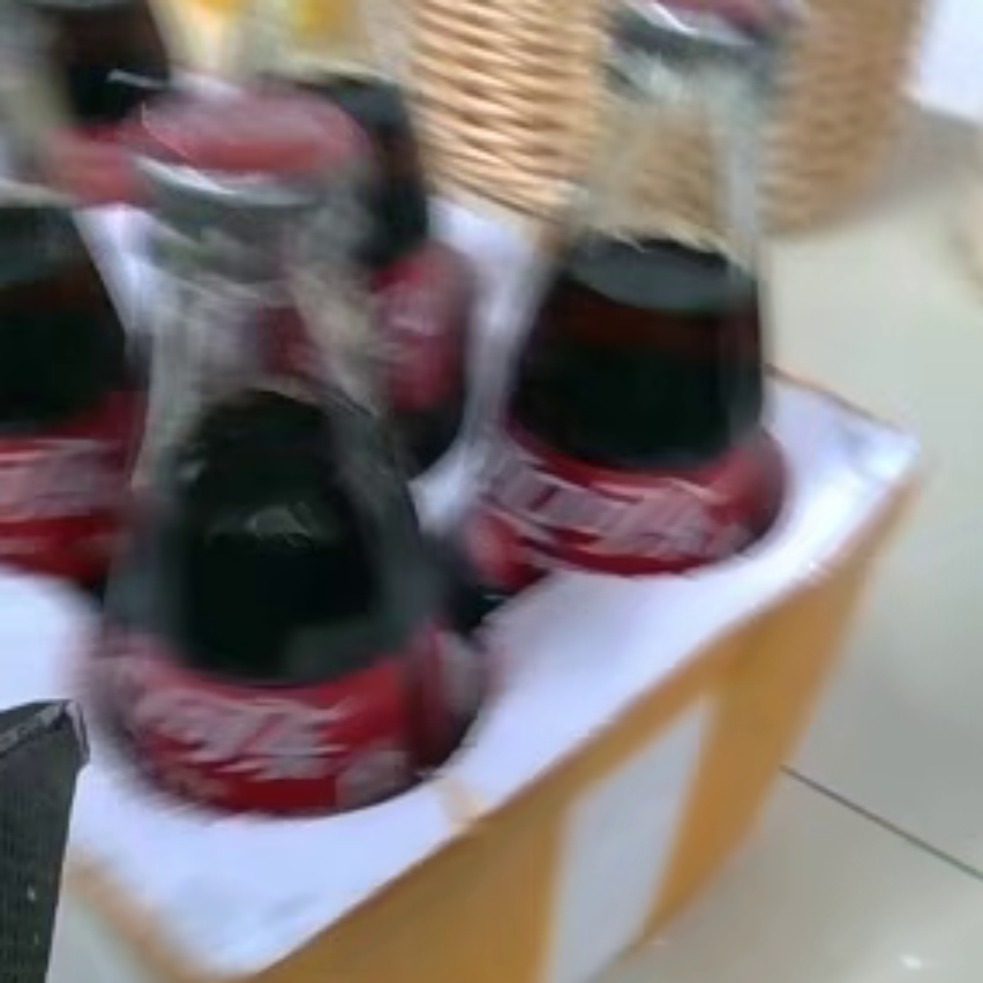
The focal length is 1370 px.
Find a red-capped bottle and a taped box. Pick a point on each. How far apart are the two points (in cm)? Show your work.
Red-capped bottle: pixel (285, 669), depth ≈ 19.4 cm
Taped box: pixel (316, 981), depth ≈ 19.2 cm
Gap across the image ≈ 4.4 cm
Depth gap = 19.4 - 19.2 = 0.2 cm
Total distance = √(gap across the image² + depth gap²) = √(4.4² + 0.2²) = 4.4 cm
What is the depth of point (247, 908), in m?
0.184
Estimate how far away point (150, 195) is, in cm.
16.1
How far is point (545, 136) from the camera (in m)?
0.496
